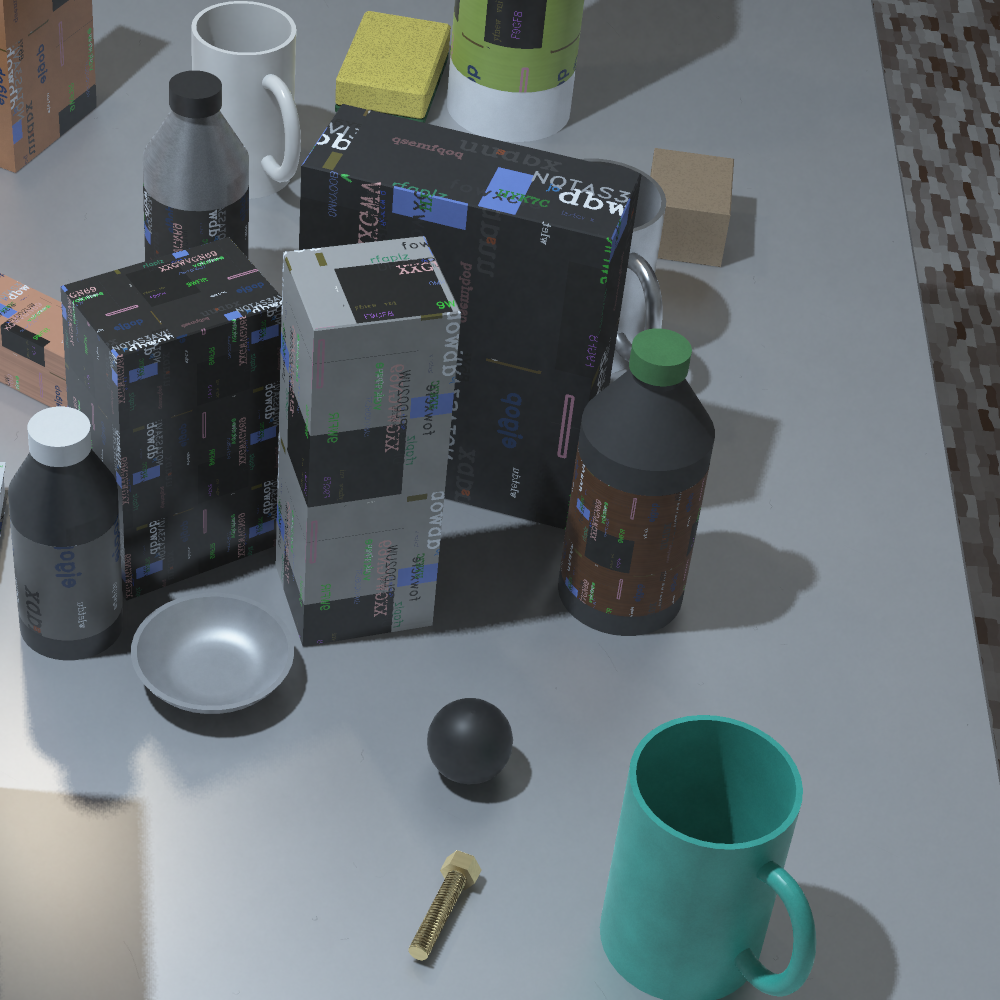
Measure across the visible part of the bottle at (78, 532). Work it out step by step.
True span ≈ 5.2 cm
Edge pixels: (12, 536), (119, 530)
Span in pixels = √((119 - 12)² + (536 - 530)²) = 107 px
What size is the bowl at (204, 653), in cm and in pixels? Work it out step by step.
True span ≈ 8.2 cm
Edge pixels: (131, 653), (293, 653)
Span in pixels = 293 - 131 = 162 px
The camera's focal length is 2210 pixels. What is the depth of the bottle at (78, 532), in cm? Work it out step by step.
Distance = focal length × true span / span in pixels = 2210 × 5.2 / 107 = 107.4 cm
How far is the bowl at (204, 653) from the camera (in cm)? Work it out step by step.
Distance = focal length × true span / span in pixels = 2210 × 8.2 / 162 = 111.9 cm
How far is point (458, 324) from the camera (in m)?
1.048
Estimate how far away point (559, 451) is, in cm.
121.4
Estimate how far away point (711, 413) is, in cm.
133.9
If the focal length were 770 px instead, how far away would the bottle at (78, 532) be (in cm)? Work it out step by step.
Distance = focal length × true span / span in pixels = 770 × 5.2 / 107 = 37.4 cm
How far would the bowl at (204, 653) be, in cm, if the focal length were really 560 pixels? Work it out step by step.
Distance = focal length × true span / span in pixels = 560 × 8.2 / 162 = 28.3 cm
